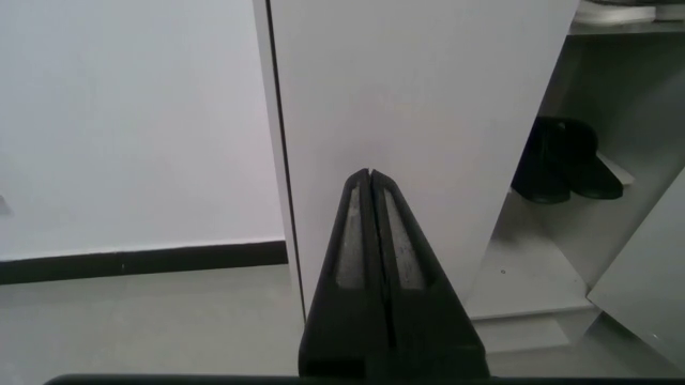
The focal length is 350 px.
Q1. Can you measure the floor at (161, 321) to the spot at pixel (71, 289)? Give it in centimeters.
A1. Approx. 21.6cm

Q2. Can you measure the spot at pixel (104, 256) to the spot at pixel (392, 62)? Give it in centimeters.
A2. Approx. 69.5cm

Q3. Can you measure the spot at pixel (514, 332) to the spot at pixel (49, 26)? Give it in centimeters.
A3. Approx. 83.4cm

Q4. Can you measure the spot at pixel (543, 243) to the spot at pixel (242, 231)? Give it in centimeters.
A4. Approx. 56.0cm

